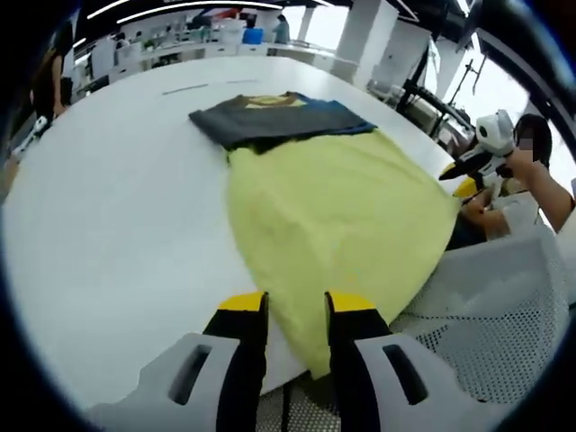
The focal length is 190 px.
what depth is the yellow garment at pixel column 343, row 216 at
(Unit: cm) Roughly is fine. The depth is 19 centimetres.
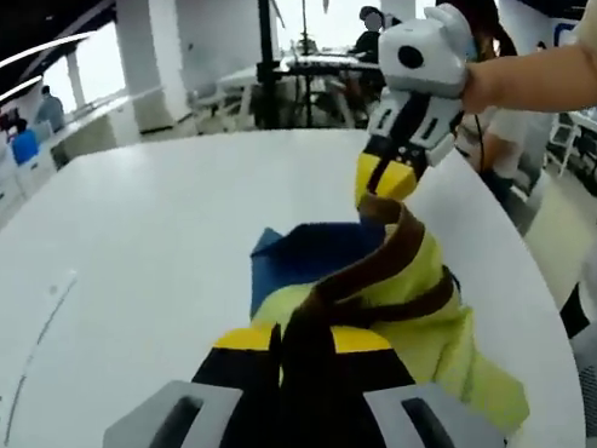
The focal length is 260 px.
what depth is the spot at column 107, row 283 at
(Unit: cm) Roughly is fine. The depth is 23 centimetres.
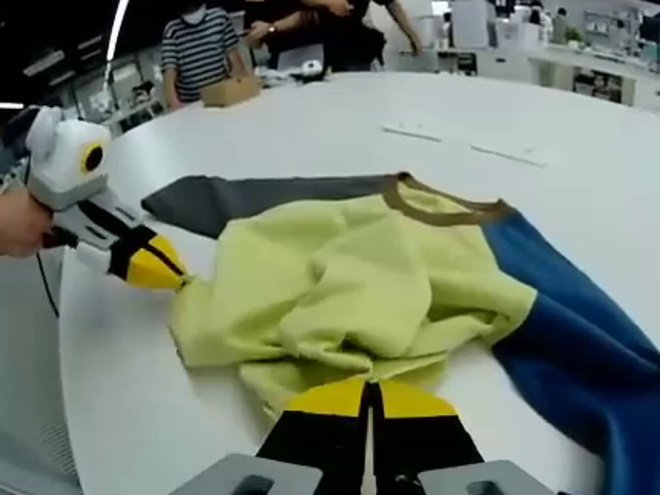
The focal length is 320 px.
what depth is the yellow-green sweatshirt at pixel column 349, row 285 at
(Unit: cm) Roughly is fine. The depth is 19 centimetres.
